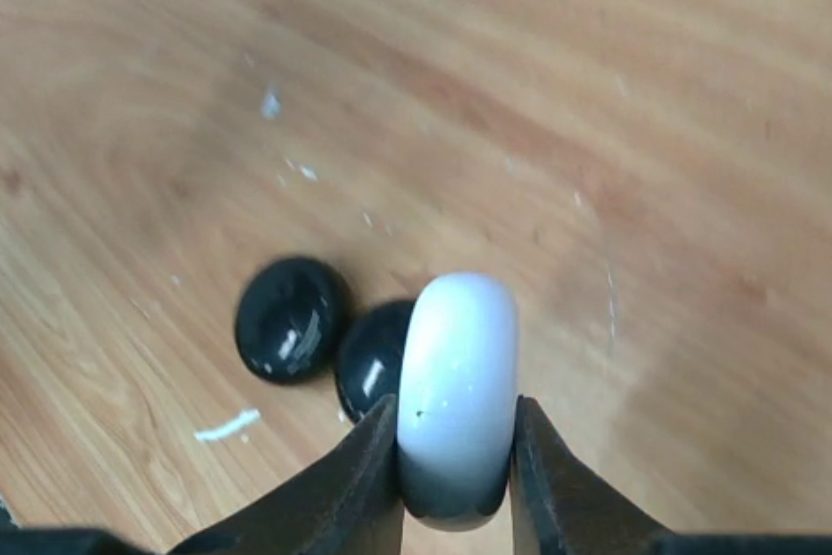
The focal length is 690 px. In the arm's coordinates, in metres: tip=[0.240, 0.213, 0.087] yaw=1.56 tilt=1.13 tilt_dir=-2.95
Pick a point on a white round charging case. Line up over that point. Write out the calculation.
White round charging case: at (456, 383)
Going straight down, the gripper lands at: (565, 435)
Offset right in the image ≈ 0.016 m, ignoring height (the point only appears left of the landing spot because of the viewpoint)
Offset up in the image ≈ 0.002 m
Image right, in the arm's axes = (cos(yaw), sin(yaw)) = (cos(1.56), sin(1.56)) = (0.011, 1.000)
Image up, in the arm's axes = (-sin(yaw), cos(yaw)) = (-1.000, 0.011)
Move = offset right * image right + offset up * image up = 0.016 * (0.011, 1.000) + 0.002 * (-1.000, 0.011) = (-0.002, 0.016) m
Target = tip + move = (0.240, 0.213) + (-0.002, 0.016) = (0.238, 0.229) m
Length of the move = sqrt((-0.002)^2 + 0.016^2) = 0.016 m
Lined up before the move (within 0.02 m)? 0.016 < 0.02, so yes
